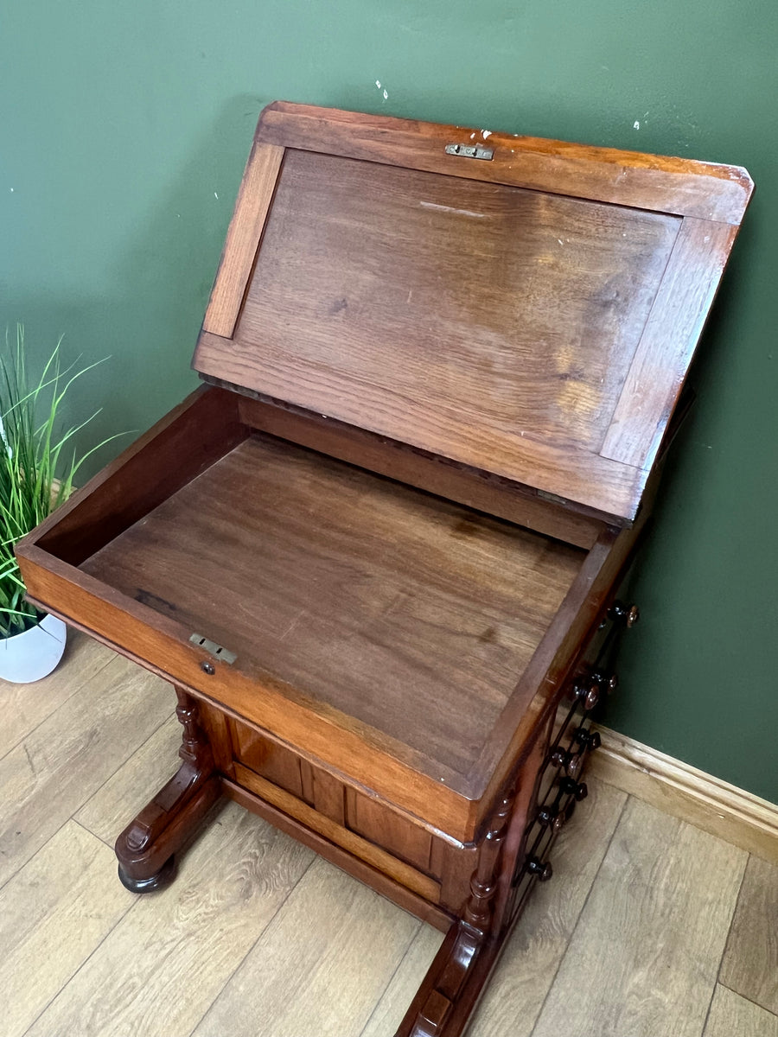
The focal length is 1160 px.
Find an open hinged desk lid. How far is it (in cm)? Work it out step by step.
Pixel: (472, 294)
Edge pixels: (227, 252), (700, 331)
Size in the image = sqrt((700 - 227)**2 + (331 - 252)**2) = 480 px
True size ~ 52.0 cm
Distance = focal length * true size / size in the image = 1160 * 52.0 / 480 = 125.7 cm
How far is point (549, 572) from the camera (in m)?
1.32
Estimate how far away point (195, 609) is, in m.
1.27
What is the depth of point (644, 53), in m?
1.23
